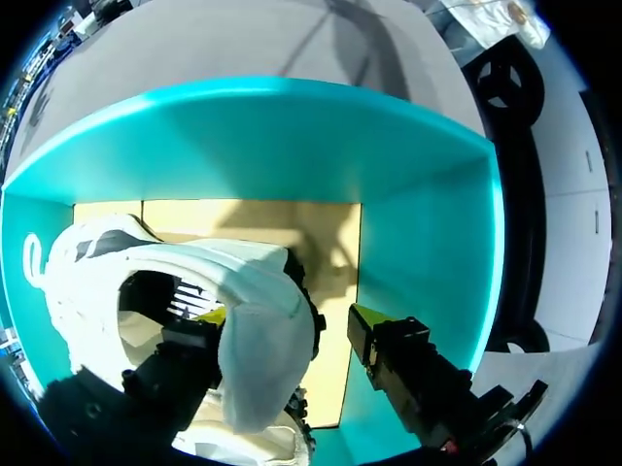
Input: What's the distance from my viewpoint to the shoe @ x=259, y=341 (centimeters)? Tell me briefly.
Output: 6.3 cm from the camera.
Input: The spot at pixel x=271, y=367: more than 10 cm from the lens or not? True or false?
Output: False
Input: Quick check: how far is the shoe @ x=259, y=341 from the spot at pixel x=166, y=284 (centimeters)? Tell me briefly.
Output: Estimated: 9.6 cm.
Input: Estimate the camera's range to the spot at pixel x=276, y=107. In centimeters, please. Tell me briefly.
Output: About 4.5 cm from the camera.
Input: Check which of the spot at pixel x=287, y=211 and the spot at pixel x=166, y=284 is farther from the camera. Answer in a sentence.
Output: The spot at pixel x=287, y=211 is the farther one.
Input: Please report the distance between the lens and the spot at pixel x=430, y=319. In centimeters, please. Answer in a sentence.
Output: The camera is 8.3 cm from the spot at pixel x=430, y=319.
